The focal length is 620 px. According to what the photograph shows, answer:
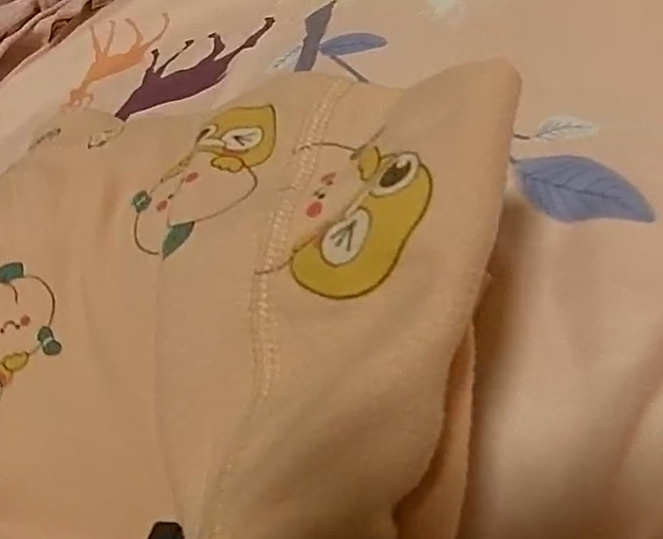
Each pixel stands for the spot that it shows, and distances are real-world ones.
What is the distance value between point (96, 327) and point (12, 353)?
30 millimetres

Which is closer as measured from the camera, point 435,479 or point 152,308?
point 435,479

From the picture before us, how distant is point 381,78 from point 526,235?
10.5 cm

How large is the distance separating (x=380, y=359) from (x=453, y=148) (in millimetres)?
45

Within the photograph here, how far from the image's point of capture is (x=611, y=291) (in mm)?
136

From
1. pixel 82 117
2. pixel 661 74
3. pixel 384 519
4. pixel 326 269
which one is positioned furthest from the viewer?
pixel 82 117

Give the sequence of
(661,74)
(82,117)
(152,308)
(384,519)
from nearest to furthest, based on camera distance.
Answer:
(384,519) < (152,308) < (661,74) < (82,117)

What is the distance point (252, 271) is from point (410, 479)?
52mm

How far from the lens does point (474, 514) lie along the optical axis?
0.114 metres

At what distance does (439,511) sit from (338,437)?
0.069 feet

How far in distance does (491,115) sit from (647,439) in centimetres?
7.2

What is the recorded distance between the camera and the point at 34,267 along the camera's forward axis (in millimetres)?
164

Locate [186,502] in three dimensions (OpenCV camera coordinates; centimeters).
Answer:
(-2.5, 4.0, 9.9)

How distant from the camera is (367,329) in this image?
97mm

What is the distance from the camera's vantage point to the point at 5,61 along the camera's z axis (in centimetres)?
41.1

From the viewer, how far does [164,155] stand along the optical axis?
166 millimetres

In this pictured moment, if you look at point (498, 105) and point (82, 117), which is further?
point (82, 117)

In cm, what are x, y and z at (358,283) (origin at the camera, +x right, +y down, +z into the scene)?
(0.5, 0.2, 10.3)

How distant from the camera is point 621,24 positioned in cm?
21.0

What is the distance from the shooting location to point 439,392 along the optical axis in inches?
3.56

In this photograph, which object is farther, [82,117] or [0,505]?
[82,117]

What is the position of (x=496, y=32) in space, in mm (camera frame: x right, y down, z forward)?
(66, -98, 230)

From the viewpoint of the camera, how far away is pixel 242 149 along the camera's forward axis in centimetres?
14.7
